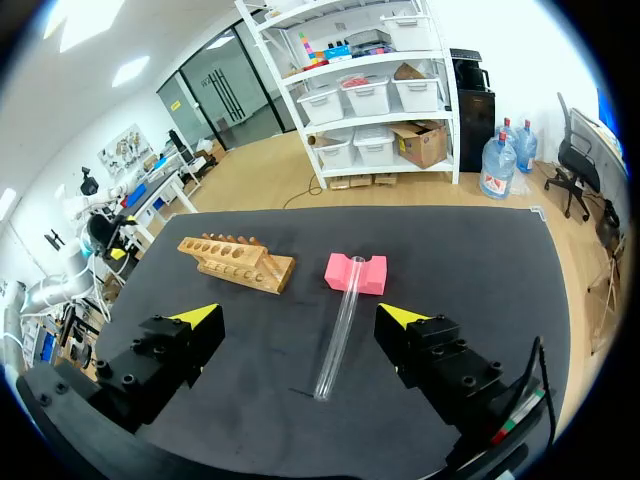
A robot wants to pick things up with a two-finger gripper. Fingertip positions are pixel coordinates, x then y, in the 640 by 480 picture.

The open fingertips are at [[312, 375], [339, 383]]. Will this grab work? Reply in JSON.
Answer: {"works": false, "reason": "slips"}

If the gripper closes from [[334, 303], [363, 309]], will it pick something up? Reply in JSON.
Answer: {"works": true}

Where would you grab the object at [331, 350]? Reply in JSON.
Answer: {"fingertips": [[326, 286], [385, 299]]}

